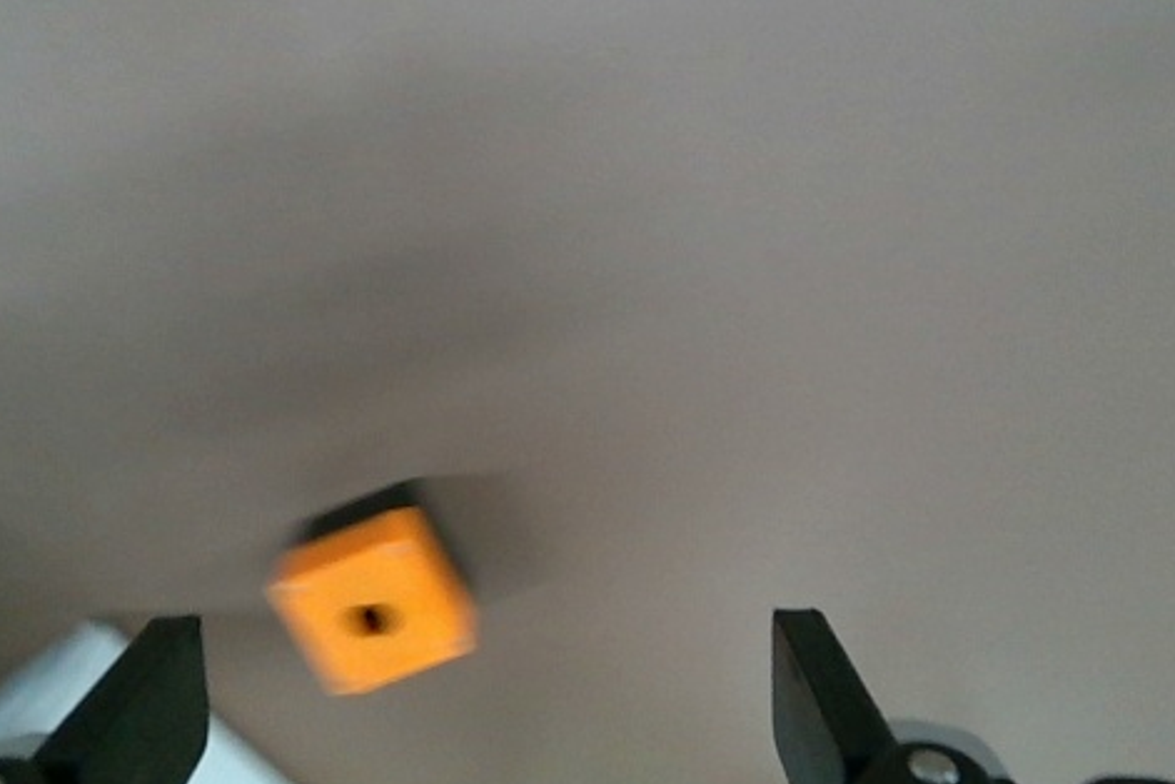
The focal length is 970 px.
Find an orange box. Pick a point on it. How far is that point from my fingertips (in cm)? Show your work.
Where the fingertips would meet: at (488, 627), depth ≈ 16.4 cm
Orange box: at (372, 597), depth ≈ 49.6 cm
Ahead = object depth − fingertip depth = 49.6 − 16.4 = 33.2 cm
Right of the fingertips ≈ -8.2 cm
Down from the fingertips ≈ 10.6 cm
Total distance = √(ahead² + right² + down²) = √(33.2² + (-8.2)² + 10.6²) = 35.8 cm
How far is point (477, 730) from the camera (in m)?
0.605
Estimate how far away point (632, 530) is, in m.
0.561
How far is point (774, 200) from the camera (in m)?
0.501
